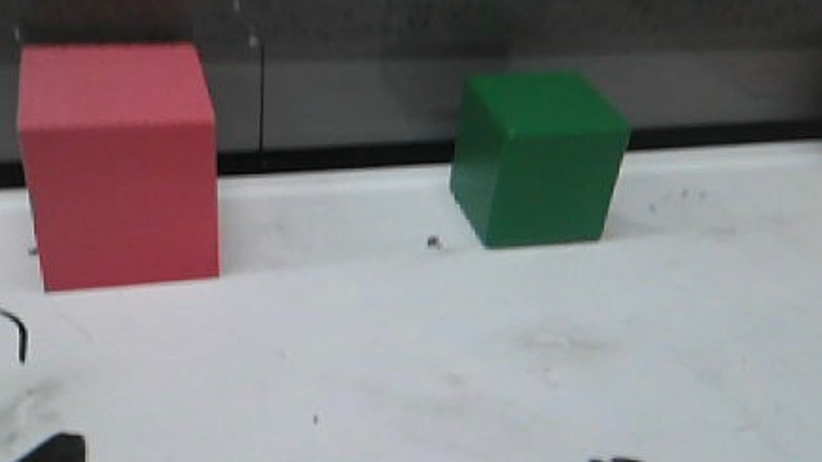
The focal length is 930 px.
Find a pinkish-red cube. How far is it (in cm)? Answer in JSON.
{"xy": [116, 118], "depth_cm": 28.7}
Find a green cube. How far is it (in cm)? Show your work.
Position in the image: (540, 142)
Opposite edges: (540, 72), (540, 243)
Span in the image = 243 - 72 = 171 px
Physical span: about 6.7 cm
Distance from the camera = focal length * physical span / span in the image = 930 * 6.7 / 171 = 36.4 cm
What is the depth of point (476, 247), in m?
0.360
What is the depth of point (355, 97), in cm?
38.5
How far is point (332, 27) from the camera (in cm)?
35.9
